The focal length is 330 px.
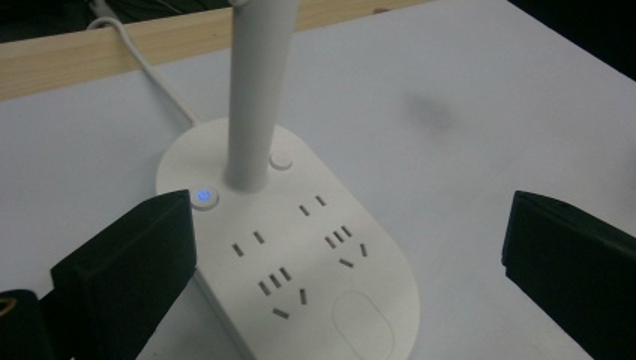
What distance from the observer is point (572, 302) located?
0.230 ft

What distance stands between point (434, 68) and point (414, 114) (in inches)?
3.71

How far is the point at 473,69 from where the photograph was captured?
0.390 m

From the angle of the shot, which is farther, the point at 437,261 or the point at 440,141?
the point at 440,141

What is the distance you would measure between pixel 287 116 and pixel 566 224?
0.228m

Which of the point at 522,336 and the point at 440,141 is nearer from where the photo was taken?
the point at 522,336

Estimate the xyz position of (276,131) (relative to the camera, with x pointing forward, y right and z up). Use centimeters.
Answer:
(22.0, -2.8, 3.3)

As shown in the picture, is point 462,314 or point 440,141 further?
point 440,141

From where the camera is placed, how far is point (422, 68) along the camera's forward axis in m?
0.366

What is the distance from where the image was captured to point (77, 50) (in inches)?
11.38

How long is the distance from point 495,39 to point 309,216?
1.392ft

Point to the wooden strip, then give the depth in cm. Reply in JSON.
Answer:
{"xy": [68, 60], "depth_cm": 28.0}

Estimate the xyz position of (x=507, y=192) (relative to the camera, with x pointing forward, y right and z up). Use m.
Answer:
(0.284, 0.166, -0.011)

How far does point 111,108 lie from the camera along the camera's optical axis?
236 mm

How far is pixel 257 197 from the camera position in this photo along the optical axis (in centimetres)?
18.7

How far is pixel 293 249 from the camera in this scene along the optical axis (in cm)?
17.4

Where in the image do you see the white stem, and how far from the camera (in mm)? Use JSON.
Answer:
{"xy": [258, 90], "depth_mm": 132}

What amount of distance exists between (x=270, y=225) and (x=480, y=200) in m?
0.186

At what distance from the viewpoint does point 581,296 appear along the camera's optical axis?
6.8cm

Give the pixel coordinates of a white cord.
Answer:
[141, 63]
